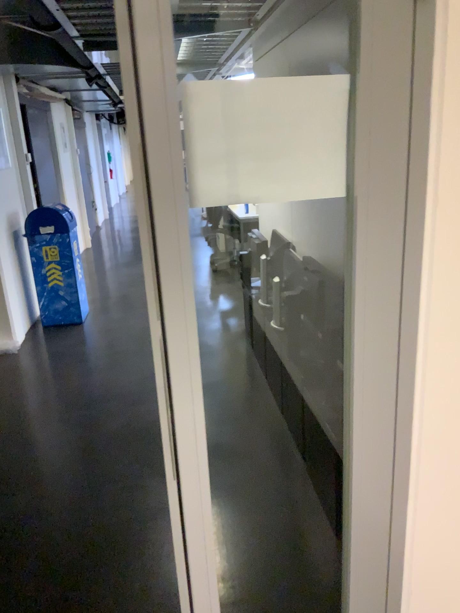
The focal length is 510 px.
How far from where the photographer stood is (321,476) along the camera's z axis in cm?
238

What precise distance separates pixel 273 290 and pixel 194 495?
2508mm

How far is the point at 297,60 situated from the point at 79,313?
297 cm

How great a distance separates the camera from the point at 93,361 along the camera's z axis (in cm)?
387

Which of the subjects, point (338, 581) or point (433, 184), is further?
point (338, 581)

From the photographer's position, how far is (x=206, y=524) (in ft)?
3.60

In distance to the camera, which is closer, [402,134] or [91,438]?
[402,134]

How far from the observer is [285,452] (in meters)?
2.65

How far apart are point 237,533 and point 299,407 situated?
2.81 feet

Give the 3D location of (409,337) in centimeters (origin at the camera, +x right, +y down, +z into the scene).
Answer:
(36, 8, 103)

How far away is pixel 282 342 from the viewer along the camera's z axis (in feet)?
9.92

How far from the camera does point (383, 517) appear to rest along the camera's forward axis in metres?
1.16

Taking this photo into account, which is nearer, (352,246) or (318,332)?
(352,246)

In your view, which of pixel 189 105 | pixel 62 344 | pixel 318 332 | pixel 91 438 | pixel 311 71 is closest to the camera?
pixel 189 105

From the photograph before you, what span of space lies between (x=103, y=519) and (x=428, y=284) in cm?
184

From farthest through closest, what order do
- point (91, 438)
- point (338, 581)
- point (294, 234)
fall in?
point (294, 234) → point (91, 438) → point (338, 581)

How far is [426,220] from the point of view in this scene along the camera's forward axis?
95 centimetres

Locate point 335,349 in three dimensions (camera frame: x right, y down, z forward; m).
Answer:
(0.48, 0.22, 2.31)

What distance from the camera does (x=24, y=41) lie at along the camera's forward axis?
3.82 m

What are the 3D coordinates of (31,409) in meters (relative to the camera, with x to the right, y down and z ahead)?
(-1.24, 0.69, 3.21)

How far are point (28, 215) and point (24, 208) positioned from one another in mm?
162

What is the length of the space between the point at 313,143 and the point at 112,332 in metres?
3.72

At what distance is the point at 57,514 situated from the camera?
2279 millimetres
